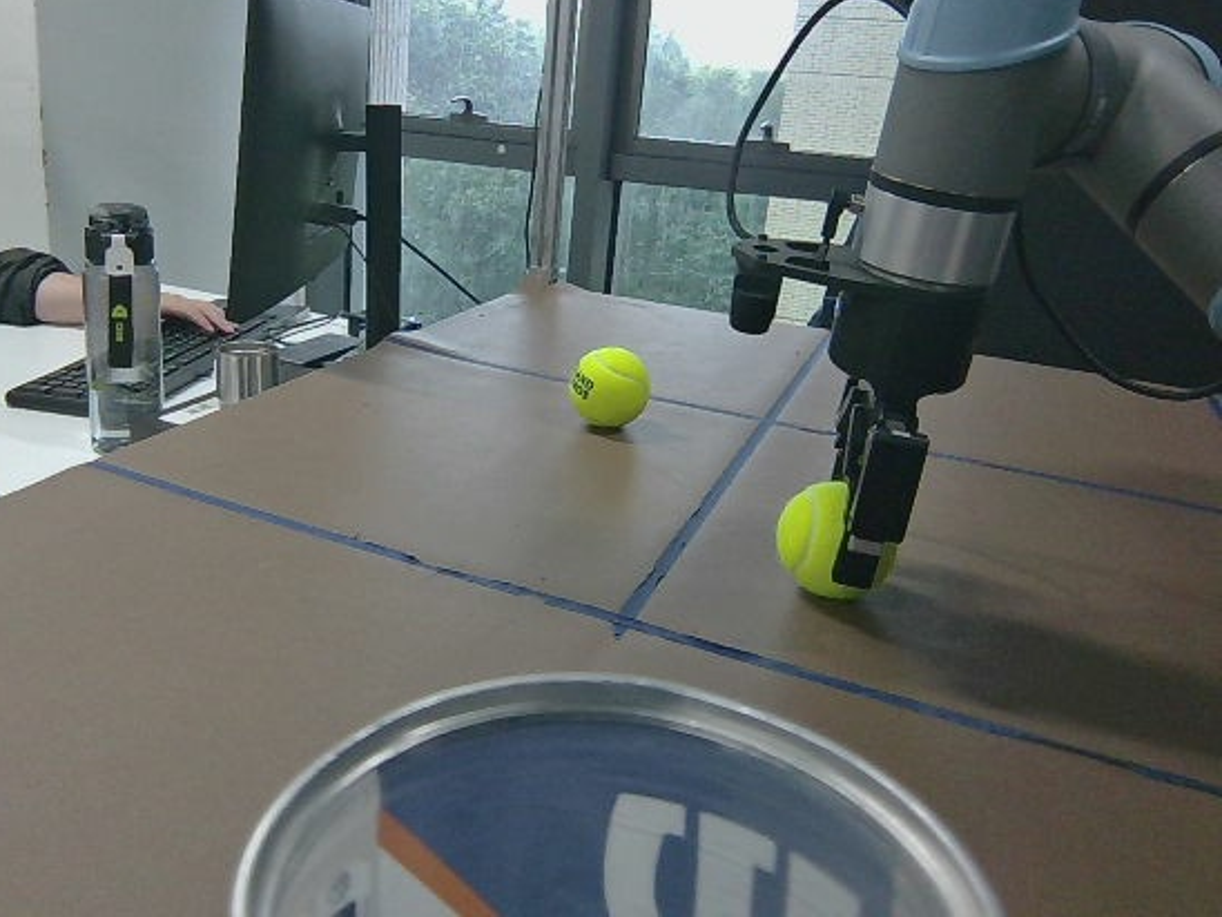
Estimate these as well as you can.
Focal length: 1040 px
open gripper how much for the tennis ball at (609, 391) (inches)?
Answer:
2.6 in
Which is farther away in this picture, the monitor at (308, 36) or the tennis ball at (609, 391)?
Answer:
the monitor
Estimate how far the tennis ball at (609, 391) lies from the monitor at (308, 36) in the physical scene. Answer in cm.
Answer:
51.8 cm
